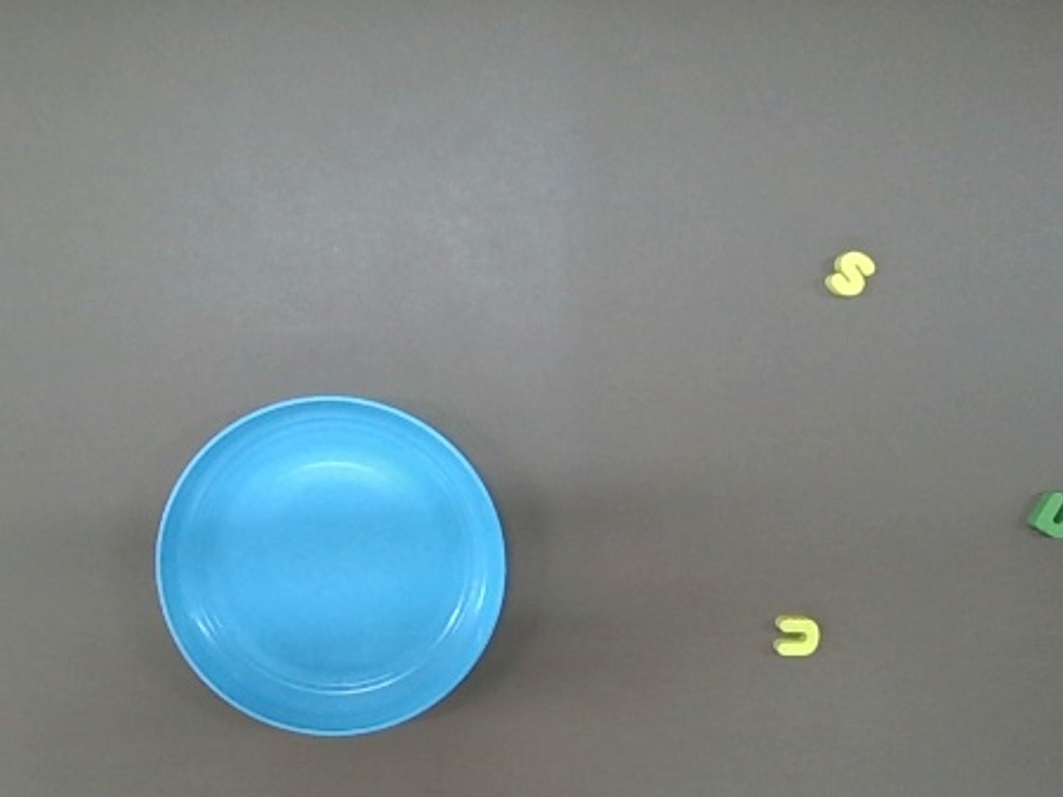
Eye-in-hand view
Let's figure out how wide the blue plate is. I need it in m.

0.197 metres.

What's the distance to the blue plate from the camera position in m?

0.537 metres.

